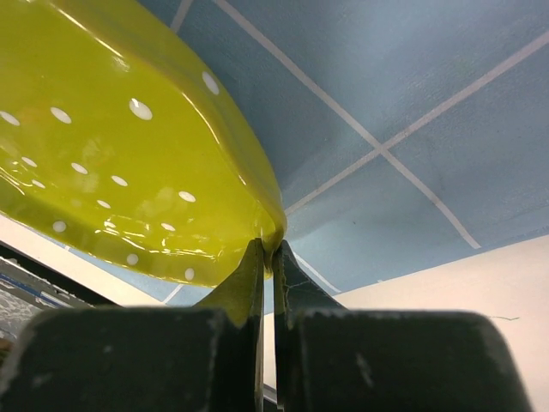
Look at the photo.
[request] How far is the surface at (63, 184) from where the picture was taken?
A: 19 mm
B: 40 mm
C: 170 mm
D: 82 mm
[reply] C
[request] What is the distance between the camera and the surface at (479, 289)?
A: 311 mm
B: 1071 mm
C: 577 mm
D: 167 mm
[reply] D
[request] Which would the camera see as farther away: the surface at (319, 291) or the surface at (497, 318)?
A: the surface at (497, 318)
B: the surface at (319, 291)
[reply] A
